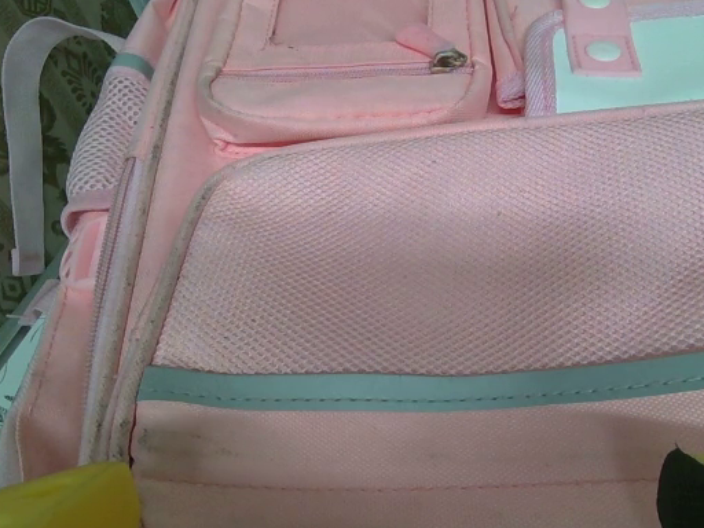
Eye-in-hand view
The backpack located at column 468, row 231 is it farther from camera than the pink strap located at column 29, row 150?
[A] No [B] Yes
[A]

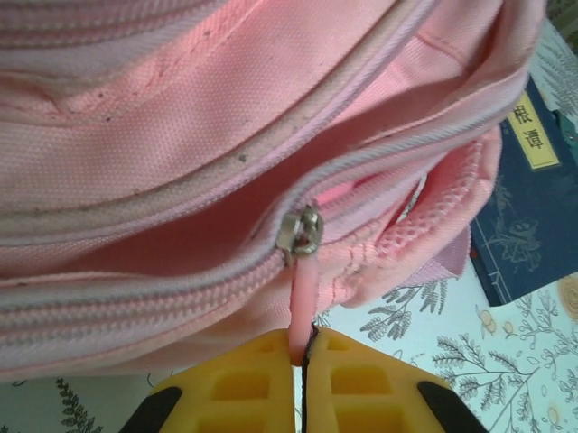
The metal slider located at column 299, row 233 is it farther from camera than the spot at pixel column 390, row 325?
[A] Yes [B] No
[B]

